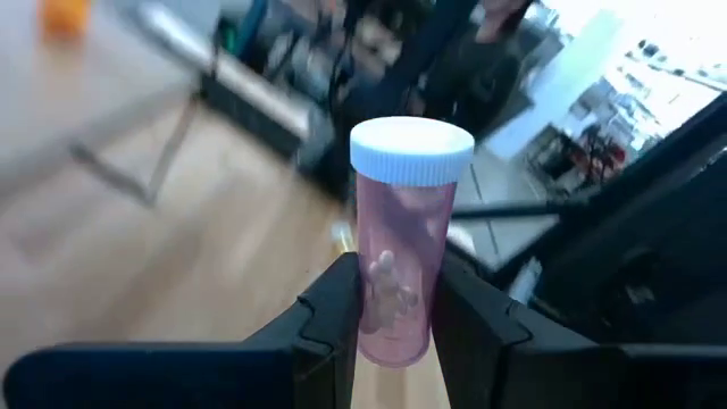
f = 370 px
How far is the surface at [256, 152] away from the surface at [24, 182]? Approximately 27.2 centimetres
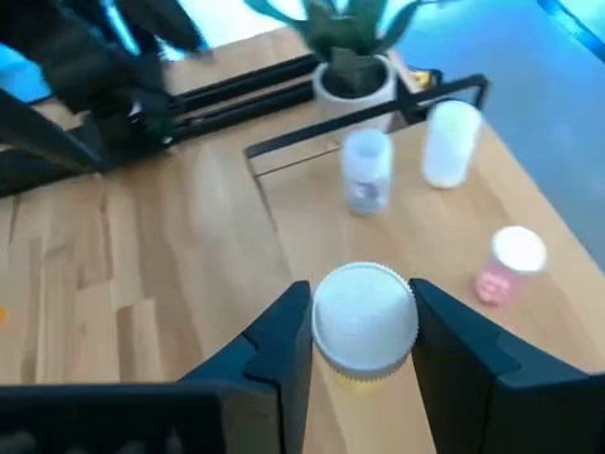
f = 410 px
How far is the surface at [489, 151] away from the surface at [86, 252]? Approximately 46.7 centimetres
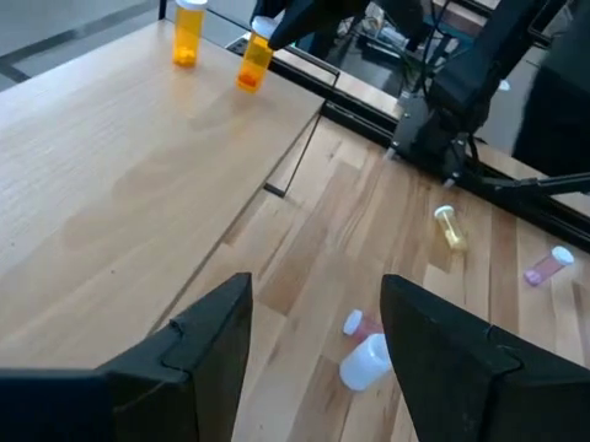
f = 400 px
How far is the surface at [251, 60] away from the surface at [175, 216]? Approximately 17.9 centimetres
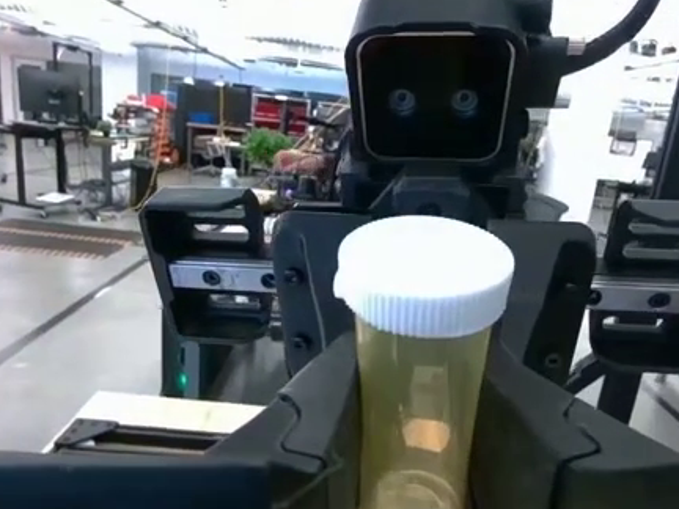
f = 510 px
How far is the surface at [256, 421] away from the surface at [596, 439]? Approximately 4.3 centimetres
